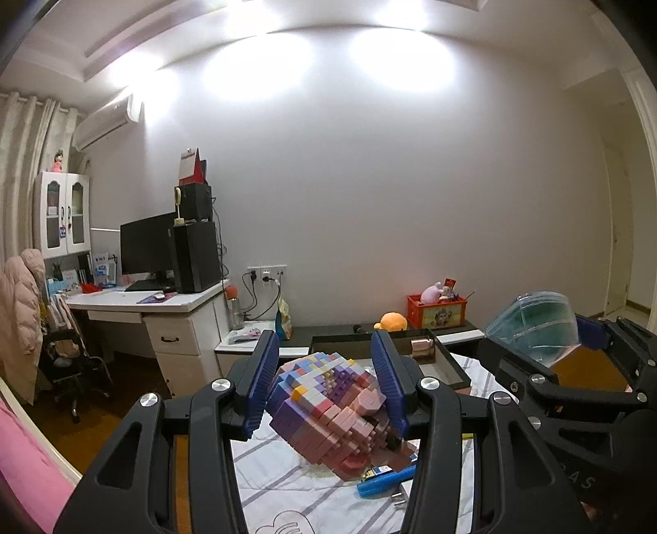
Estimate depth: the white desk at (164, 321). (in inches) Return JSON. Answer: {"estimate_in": 39.5}
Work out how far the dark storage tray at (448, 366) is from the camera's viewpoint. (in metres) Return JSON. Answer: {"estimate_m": 0.417}
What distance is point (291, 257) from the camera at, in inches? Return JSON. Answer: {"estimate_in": 58.6}
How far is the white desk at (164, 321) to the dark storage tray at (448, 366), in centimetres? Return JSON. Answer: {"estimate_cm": 114.1}
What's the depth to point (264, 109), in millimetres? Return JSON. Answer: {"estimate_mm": 1342}
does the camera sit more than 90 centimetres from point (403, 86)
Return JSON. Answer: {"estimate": true}
